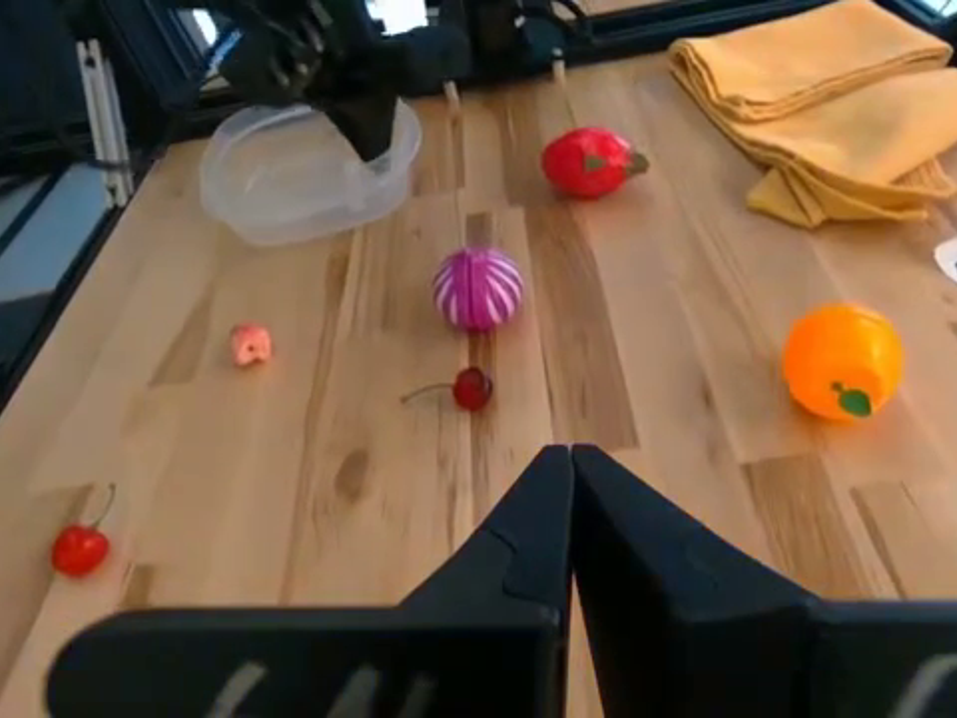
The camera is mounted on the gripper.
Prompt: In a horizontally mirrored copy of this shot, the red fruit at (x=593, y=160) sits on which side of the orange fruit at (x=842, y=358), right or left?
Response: Right.

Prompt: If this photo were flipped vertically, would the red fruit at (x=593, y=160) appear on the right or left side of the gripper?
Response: Right.

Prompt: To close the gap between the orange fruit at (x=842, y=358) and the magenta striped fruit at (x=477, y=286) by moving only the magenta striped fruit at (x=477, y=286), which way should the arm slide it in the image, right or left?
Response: Right.

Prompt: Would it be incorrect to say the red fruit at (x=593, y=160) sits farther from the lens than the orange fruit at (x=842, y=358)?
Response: No.

